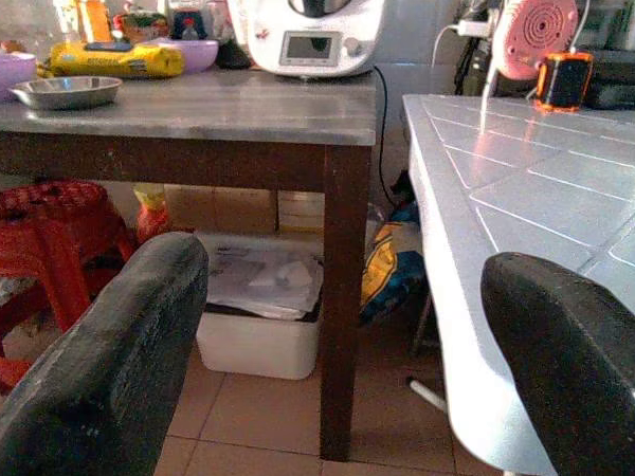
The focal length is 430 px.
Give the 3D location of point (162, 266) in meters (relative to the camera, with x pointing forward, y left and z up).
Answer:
(0.081, 0.029, -0.005)

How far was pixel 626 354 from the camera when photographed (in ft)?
0.20

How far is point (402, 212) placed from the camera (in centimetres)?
92.5

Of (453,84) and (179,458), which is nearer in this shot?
(179,458)

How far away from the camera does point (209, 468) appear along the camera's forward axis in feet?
2.87

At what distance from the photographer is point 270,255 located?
42.38 inches

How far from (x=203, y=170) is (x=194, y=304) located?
524mm

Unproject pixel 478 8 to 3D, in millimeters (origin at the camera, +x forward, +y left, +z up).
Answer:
(857, -325, 462)

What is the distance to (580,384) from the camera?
68 millimetres

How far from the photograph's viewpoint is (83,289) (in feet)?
2.93

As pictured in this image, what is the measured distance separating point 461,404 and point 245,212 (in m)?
0.97

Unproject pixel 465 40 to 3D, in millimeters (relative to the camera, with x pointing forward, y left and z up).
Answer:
(1041, -360, 483)

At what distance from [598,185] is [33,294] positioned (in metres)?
1.24

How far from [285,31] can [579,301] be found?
901 mm

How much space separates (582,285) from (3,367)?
3.893ft

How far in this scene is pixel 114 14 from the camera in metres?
1.02

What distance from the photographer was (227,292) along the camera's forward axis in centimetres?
97.1

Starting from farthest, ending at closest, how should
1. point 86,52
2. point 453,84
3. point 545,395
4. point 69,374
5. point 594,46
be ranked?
1. point 453,84
2. point 86,52
3. point 594,46
4. point 545,395
5. point 69,374

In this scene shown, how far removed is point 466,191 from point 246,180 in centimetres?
33.5

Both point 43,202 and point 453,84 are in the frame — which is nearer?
point 43,202

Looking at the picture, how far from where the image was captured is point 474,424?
177 millimetres

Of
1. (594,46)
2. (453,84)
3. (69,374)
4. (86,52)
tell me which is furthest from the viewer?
(453,84)

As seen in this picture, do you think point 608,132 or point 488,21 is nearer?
point 608,132
